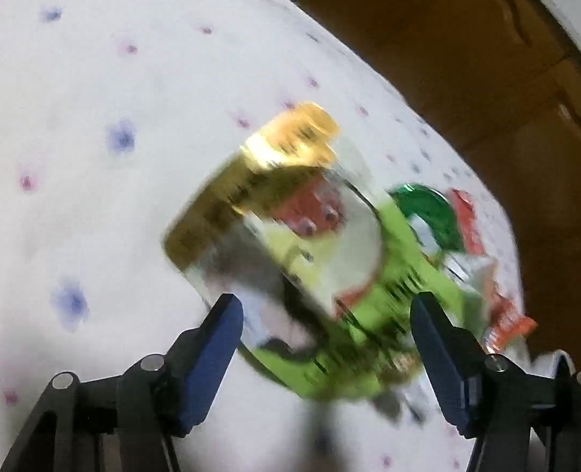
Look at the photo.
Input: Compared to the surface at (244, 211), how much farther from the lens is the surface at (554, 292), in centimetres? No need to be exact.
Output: 47 centimetres
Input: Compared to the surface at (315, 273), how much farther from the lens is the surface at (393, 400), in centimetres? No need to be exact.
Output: 5 centimetres
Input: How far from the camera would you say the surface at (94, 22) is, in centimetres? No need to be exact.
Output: 14 centimetres
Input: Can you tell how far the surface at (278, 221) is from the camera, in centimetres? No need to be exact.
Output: 11 centimetres
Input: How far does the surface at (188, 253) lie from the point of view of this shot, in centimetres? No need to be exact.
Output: 12 centimetres
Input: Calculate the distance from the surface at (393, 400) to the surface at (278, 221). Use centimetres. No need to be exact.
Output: 13 centimetres
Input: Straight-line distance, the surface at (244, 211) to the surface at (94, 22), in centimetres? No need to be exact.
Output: 15 centimetres
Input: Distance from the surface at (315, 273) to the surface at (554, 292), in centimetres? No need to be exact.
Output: 75 centimetres
